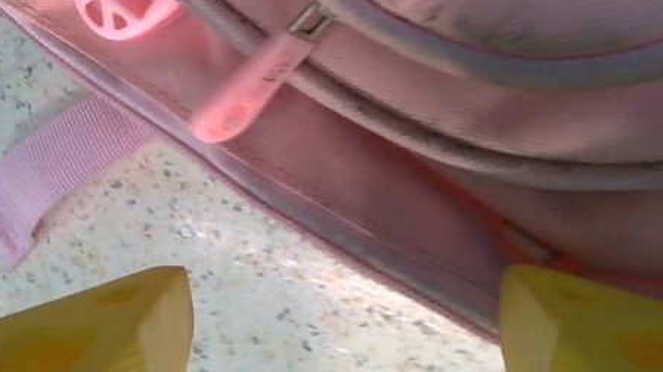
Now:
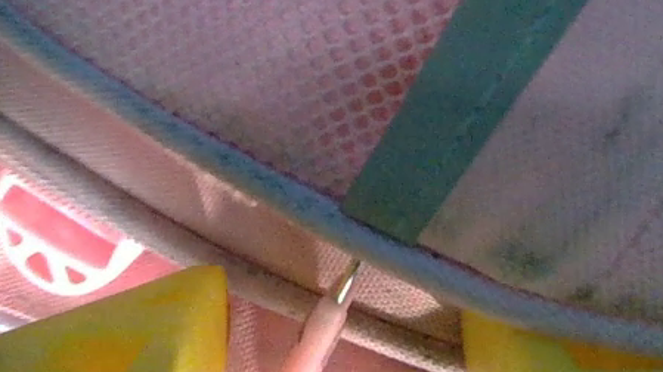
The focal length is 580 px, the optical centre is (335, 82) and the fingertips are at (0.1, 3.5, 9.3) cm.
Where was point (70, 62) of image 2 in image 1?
out of view
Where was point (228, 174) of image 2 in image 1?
out of view
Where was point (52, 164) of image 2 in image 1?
out of view
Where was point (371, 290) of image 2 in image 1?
[328, 54]
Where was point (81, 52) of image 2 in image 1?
out of view
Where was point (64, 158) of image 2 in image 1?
out of view
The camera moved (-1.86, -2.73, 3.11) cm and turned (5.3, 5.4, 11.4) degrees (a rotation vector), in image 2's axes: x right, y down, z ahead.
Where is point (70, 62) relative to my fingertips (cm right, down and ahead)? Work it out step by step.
Same point in image 1: out of view, so can't triangulate
Depth: about 8.1 cm
Right of the camera = (x - centre x) * depth / focal length = (70 - 335) * 8.1 / 580 = -3.7 cm
Down from the camera = (y - centre y) * depth / focal length = (62 - 82) * 8.1 / 580 = -0.3 cm
Offset = (right, down, depth) - fingertips = (-3.7, -0.3, 8.1) - (0.1, 3.5, 9.3) = (-3.8, -3.8, -1.2) cm
Between the fingers? no
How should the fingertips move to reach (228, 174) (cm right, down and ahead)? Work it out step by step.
Same point in image 1: out of view, so can't triangulate
Depth: about 7.9 cm
Right of the camera = (x - centre x) * depth / focal length = (228 - 335) * 7.9 / 580 = -1.5 cm
Down from the camera = (y - centre y) * depth / focal length = (174 - 82) * 7.9 / 580 = 1.3 cm
Offset = (right, down, depth) - fingertips = (-1.5, 1.3, 7.9) - (0.1, 3.5, 9.3) = (-1.6, -2.2, -1.4) cm
Between the fingers? no
